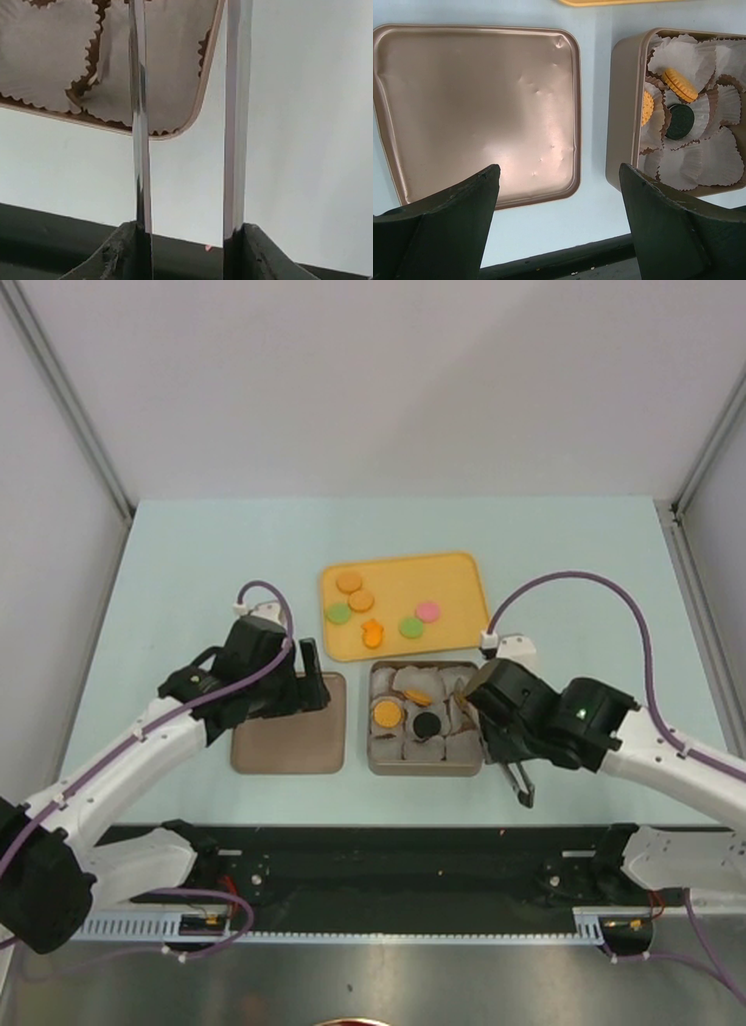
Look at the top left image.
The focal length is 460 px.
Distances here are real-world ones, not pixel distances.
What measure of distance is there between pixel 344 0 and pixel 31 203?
22.8 centimetres

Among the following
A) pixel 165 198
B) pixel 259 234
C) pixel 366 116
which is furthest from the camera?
pixel 165 198

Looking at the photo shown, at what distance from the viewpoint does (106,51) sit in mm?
250

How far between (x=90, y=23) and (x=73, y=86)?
1.35 inches

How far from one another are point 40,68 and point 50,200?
89 millimetres

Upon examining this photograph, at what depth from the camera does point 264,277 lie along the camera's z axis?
0.097 metres

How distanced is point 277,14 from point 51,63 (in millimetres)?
128

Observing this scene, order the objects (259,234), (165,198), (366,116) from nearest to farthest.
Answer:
1. (259,234)
2. (366,116)
3. (165,198)

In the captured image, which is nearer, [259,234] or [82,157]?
[259,234]

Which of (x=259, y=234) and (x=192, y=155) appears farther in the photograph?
(x=192, y=155)

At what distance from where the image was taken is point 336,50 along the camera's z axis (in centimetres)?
26.7

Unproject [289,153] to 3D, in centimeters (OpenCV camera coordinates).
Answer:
(6.4, 0.8, 28.4)

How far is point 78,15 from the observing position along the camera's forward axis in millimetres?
250

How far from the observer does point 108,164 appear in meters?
0.293

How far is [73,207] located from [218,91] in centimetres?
12.0

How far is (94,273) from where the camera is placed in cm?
9.9

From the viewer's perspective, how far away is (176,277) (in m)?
0.310

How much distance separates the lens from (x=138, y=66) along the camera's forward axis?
0.248m

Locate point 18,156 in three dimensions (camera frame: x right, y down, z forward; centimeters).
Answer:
(-10.7, 1.1, 29.5)

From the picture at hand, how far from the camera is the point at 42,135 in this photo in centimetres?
29.0

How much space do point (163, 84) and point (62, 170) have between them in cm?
9.1

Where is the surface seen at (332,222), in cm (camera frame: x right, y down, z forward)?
(9.4, 5.3, 29.3)

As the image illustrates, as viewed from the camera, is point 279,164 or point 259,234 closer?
point 259,234
